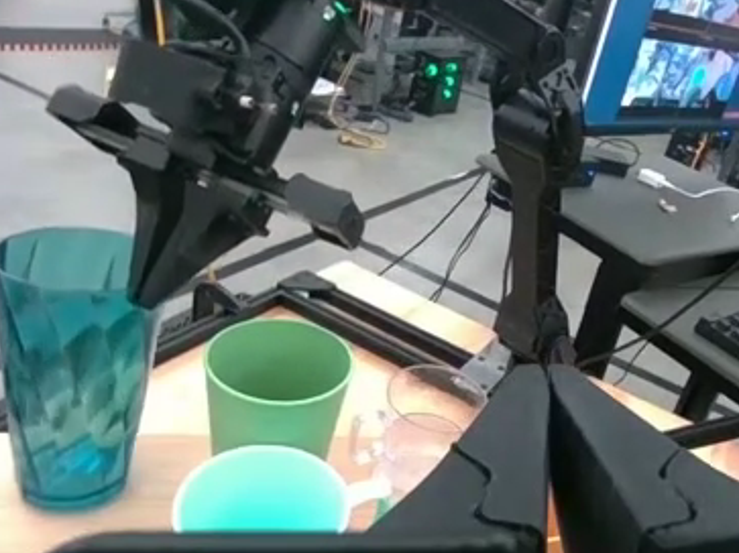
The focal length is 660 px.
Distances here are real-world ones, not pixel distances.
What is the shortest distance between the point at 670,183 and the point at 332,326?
854 mm

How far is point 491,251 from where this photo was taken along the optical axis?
336.6 centimetres

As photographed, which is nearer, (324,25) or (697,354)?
(324,25)

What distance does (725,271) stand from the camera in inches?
44.60

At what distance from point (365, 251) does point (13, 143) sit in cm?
174.3

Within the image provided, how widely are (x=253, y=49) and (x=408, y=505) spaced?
1.172ft

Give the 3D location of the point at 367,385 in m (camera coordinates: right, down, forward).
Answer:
(0.001, 0.135, 0.830)

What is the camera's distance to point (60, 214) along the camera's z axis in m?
2.893

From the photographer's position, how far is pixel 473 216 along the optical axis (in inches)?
145.66

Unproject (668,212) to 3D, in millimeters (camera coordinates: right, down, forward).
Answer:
(577, -125, 1197)

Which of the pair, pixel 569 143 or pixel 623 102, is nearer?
pixel 569 143

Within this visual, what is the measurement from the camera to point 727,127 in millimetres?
1407

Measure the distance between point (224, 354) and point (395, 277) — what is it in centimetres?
254.4

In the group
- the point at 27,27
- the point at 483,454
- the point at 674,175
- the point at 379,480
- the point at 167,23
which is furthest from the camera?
the point at 27,27

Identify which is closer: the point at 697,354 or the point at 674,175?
the point at 697,354

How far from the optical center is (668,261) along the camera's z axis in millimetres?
1009

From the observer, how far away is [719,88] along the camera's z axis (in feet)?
4.252

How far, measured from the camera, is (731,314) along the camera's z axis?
98.2cm

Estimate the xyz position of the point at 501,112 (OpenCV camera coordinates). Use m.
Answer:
(0.119, -0.147, 0.580)

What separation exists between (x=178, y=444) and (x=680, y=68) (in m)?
1.114

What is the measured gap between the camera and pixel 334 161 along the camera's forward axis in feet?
13.452

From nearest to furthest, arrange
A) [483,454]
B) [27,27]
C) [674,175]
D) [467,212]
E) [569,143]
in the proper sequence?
[483,454], [569,143], [674,175], [467,212], [27,27]

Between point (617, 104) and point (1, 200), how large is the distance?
263.2 cm
